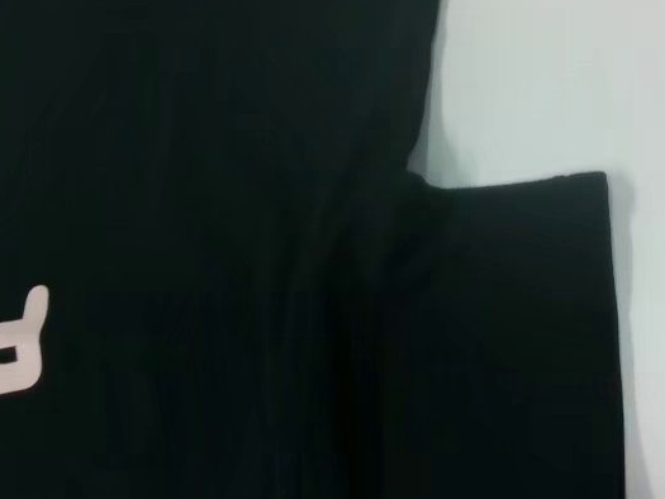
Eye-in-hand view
Next: point (x=641, y=275) or point (x=400, y=132), which is closer to the camera?
1. point (x=400, y=132)
2. point (x=641, y=275)
Answer: 2.
camera to point (x=22, y=164) distance pls
1. 379 millimetres
2. 565 millimetres
Answer: 1.
Please give distance of point (x=267, y=146) from point (x=22, y=164).
1. 66 millimetres
2. 138 millimetres
Answer: 2.
Checking: how far is point (x=290, y=246) from my camera right now?
1. 81 millimetres
2. 154 millimetres
3. 294 millimetres
4. 558 millimetres
Answer: 3.
Work out which of point (x=642, y=156) and point (x=246, y=88) is closer to the camera.
1. point (x=642, y=156)
2. point (x=246, y=88)
Answer: 1.
Find the depth of point (x=267, y=146).
1. 1086 millimetres
2. 316 millimetres
3. 586 millimetres
Answer: 2.
